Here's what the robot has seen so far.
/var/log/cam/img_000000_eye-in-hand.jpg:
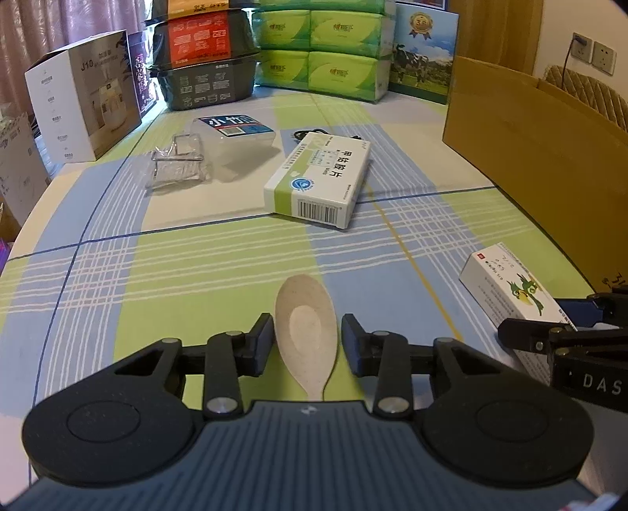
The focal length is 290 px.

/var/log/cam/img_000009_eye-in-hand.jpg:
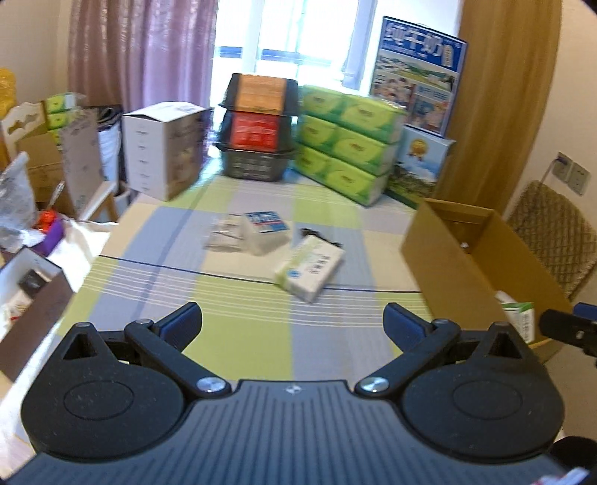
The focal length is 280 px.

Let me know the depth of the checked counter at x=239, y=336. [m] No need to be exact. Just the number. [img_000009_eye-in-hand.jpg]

0.35

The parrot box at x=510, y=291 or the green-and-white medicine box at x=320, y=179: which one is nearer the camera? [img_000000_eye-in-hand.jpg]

parrot box

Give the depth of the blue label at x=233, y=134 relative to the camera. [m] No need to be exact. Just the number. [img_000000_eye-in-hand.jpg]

0.26

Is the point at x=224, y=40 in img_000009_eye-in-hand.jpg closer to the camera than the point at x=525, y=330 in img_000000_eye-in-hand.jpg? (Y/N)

N

